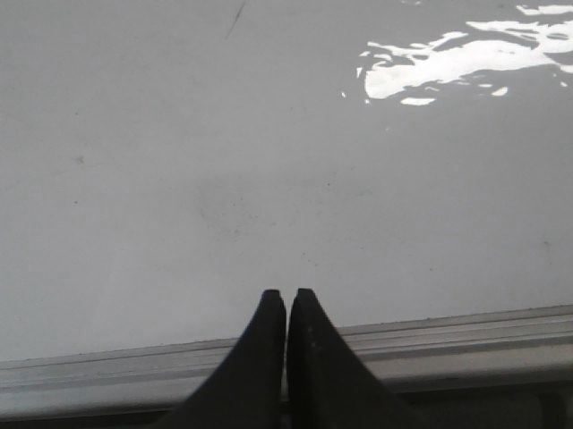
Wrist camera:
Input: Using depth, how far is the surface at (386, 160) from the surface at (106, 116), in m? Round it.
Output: Roughly 0.12 meters
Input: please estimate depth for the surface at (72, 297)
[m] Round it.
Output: Roughly 0.17 meters
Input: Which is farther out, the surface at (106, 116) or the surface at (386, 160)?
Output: The surface at (106, 116)
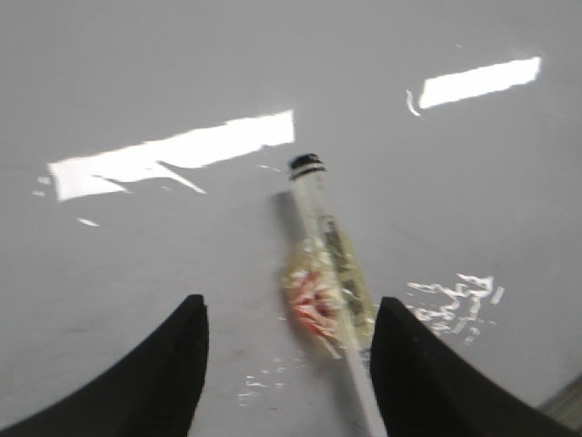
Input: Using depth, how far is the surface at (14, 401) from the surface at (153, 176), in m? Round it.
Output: Roughly 0.09 meters
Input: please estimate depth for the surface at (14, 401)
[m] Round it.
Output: Roughly 0.15 meters
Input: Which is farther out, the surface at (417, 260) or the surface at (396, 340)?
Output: The surface at (417, 260)
